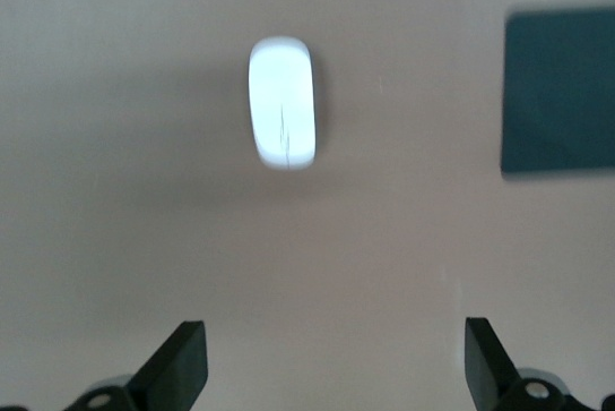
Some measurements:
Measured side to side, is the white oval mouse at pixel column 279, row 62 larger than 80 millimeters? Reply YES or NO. NO
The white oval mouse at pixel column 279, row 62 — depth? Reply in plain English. I'd say 390 millimeters.
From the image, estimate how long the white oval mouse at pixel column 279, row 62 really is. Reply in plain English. My estimate is 123 millimeters.
